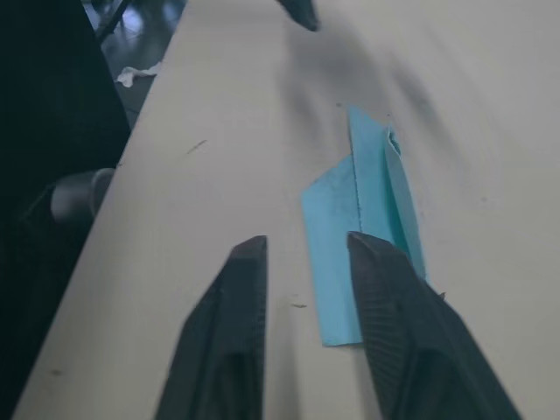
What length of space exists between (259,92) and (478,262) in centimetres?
16.1

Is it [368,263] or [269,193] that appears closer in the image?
[368,263]

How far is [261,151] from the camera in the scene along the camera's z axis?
0.193 meters

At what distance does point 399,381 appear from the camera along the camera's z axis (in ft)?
0.208

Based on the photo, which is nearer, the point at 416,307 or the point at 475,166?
the point at 416,307

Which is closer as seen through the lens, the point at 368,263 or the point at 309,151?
the point at 368,263

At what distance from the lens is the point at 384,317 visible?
69 mm

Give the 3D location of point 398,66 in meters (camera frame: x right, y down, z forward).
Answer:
(0.086, -0.104, 0.249)

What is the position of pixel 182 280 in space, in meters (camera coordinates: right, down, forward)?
(-0.042, 0.031, 0.145)

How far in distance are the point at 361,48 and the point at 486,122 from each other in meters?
0.107

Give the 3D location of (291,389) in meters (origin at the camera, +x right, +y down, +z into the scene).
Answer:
(0.004, 0.064, 0.119)

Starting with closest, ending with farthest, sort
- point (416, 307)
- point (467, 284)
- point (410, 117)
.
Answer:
point (416, 307) < point (467, 284) < point (410, 117)

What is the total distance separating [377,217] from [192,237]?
3.32 inches

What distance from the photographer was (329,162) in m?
0.189

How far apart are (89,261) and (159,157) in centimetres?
6.7

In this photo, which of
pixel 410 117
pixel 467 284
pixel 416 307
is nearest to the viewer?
pixel 416 307

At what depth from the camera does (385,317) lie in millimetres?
68

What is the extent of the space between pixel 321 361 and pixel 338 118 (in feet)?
0.472

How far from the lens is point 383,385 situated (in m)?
0.071

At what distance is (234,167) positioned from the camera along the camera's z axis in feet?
0.607

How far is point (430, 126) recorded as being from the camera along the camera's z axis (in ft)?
0.689

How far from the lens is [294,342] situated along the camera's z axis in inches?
5.09

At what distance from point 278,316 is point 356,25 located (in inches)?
9.84
